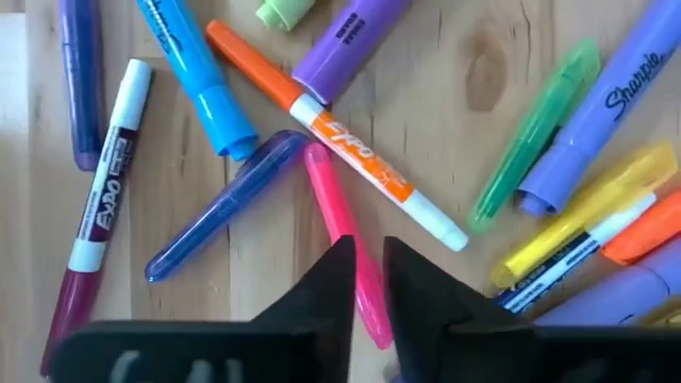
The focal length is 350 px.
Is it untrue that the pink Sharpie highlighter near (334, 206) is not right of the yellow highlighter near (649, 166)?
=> no
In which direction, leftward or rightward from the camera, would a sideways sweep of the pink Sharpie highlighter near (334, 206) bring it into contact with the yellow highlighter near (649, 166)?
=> rightward
